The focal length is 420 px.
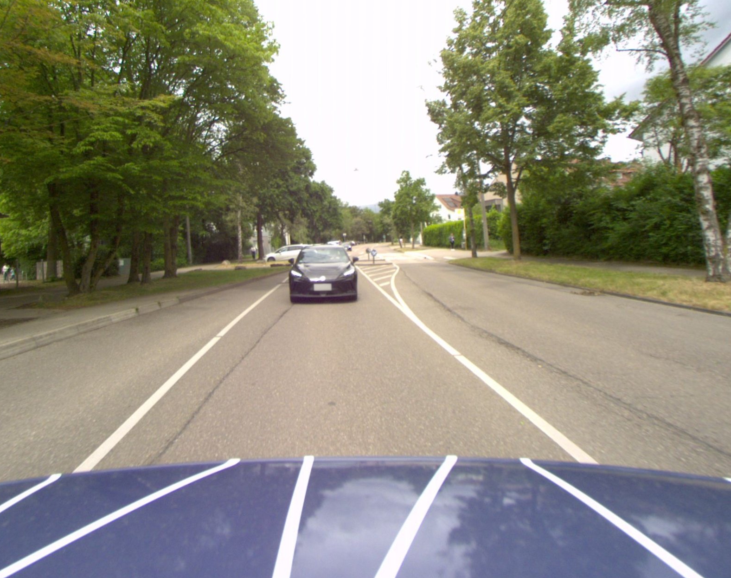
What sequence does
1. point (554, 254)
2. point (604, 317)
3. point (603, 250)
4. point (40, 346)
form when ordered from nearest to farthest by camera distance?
point (40, 346) → point (604, 317) → point (603, 250) → point (554, 254)

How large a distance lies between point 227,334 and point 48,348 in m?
2.94

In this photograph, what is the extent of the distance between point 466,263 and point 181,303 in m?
16.7

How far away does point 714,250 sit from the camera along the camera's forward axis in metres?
10.5

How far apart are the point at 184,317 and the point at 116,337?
6.86 ft

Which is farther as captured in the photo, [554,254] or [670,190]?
[554,254]

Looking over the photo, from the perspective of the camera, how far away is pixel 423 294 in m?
13.2

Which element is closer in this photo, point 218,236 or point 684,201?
point 684,201

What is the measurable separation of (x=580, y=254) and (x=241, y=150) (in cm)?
1798

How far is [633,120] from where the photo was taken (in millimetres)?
18101

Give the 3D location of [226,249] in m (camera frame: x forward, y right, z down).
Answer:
(47.40, -16.58, -4.69)

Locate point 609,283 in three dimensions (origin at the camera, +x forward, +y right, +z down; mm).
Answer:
(12799, 6604, -242)

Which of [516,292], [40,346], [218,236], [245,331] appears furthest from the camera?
[218,236]

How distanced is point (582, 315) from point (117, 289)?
1630 centimetres

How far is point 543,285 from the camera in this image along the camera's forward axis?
47.9ft

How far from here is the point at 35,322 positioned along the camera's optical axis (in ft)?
31.1

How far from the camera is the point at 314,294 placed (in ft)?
37.7

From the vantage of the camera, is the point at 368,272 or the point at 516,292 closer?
the point at 516,292

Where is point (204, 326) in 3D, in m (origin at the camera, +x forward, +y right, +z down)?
(8.49, -3.38, 0.77)

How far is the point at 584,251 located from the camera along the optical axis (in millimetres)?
21200

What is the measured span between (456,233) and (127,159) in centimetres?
3643

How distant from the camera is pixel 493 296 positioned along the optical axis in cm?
1226

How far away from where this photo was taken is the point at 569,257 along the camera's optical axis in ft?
75.4
